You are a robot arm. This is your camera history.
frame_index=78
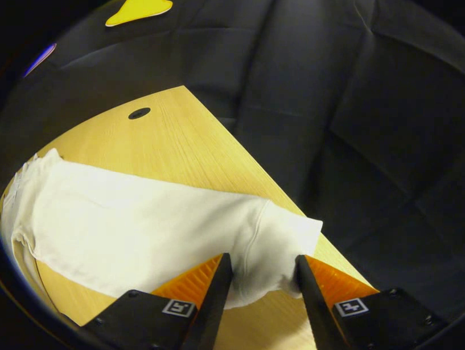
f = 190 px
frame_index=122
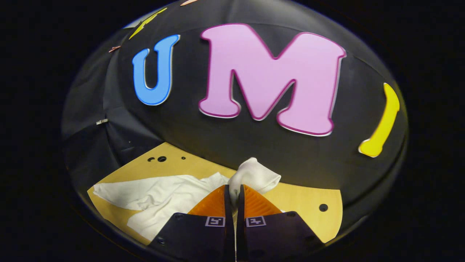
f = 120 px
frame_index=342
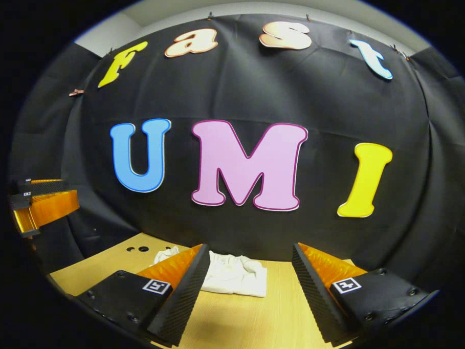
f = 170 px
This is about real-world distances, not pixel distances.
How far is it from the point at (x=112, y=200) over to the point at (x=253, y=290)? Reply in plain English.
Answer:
As the crow flies, the point at (x=112, y=200) to the point at (x=253, y=290) is 0.818 meters.
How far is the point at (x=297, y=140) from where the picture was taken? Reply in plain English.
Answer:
Judging by eye, the point at (x=297, y=140) is 0.457 meters from the camera.
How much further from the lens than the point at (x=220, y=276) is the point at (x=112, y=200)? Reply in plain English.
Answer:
The depth gap between the point at (x=220, y=276) and the farther point at (x=112, y=200) is 0.199 meters.
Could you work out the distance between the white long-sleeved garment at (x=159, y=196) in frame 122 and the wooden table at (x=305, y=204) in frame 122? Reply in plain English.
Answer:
Measured in 3D, the distance from the white long-sleeved garment at (x=159, y=196) in frame 122 to the wooden table at (x=305, y=204) in frame 122 is 0.581 meters.
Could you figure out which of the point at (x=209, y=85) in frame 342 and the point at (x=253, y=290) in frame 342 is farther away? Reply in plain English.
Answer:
Of the point at (x=209, y=85) in frame 342 and the point at (x=253, y=290) in frame 342, the more distant from the viewpoint is the point at (x=209, y=85) in frame 342.
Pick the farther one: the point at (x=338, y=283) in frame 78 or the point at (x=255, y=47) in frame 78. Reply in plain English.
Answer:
Depth comparison of the point at (x=338, y=283) in frame 78 and the point at (x=255, y=47) in frame 78: the farther is the point at (x=255, y=47) in frame 78.
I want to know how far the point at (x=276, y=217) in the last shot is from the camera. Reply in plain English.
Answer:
The depth of the point at (x=276, y=217) in the last shot is 0.530 meters.
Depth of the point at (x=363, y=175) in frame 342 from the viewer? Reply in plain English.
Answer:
From the lens, the point at (x=363, y=175) in frame 342 is about 0.427 meters away.
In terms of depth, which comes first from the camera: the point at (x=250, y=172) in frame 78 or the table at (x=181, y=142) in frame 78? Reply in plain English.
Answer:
Weighing the point at (x=250, y=172) in frame 78 against the table at (x=181, y=142) in frame 78 for camera distance, the nearer is the point at (x=250, y=172) in frame 78.
